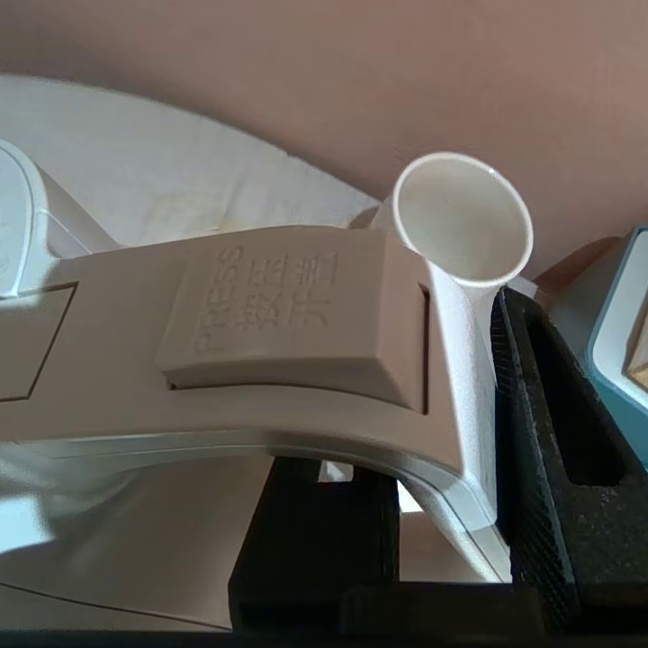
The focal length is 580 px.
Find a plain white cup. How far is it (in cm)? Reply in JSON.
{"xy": [453, 210], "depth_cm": 30.4}
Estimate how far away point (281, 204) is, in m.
0.361
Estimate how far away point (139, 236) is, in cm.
31.9
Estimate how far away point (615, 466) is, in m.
0.080
